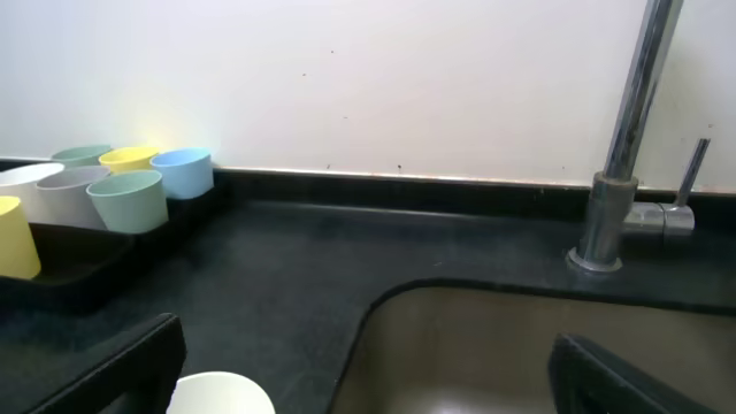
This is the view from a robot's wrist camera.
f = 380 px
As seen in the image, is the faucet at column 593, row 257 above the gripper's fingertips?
Yes.
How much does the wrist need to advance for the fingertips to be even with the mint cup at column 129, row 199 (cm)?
Approx. 29 cm.
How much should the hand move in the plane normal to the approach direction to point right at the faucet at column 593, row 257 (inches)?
Right 9 in, then down 6 in.
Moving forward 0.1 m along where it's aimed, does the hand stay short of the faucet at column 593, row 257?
Yes.
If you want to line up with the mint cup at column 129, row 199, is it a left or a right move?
Left.
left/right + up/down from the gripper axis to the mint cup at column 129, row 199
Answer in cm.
Left 27 cm, then down 11 cm.
